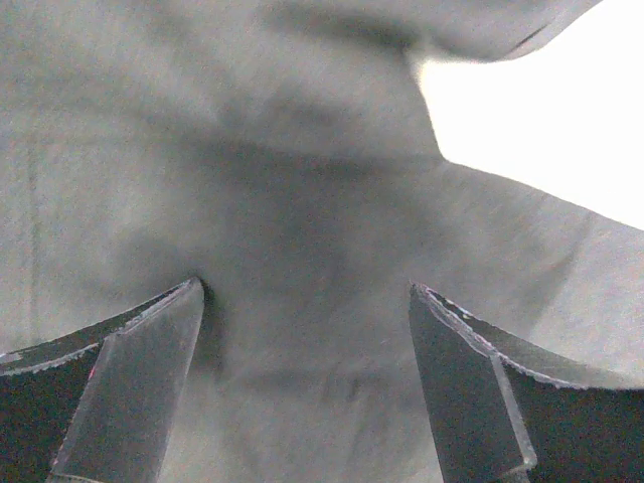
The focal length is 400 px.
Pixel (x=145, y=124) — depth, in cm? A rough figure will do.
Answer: 14
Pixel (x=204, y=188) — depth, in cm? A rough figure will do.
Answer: 15
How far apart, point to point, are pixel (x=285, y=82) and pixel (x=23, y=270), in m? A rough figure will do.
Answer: 0.12
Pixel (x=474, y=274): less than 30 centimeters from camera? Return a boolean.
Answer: true
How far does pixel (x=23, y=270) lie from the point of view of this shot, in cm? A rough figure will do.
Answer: 14
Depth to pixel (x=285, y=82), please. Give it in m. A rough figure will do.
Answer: 0.14
